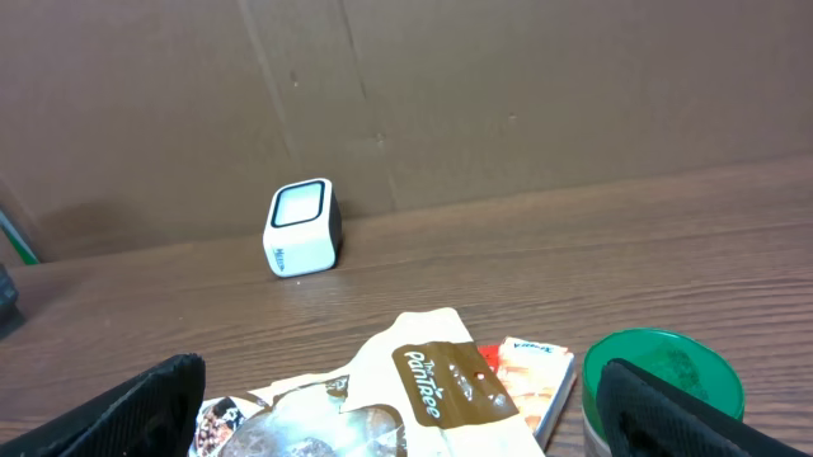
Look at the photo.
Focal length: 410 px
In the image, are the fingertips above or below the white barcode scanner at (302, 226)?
below
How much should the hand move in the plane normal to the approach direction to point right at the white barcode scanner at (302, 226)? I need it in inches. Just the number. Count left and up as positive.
5.0, -5.6
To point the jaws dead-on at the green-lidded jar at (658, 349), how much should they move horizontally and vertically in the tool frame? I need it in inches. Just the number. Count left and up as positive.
-4.9, -2.7
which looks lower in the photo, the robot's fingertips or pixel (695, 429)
pixel (695, 429)
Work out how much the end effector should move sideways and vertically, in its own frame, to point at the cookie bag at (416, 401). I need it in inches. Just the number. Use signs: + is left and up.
-0.3, -4.9
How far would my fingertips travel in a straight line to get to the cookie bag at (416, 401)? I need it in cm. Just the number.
16.3
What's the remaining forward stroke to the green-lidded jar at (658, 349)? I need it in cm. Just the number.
8.7
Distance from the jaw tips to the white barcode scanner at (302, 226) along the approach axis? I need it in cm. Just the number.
39.4
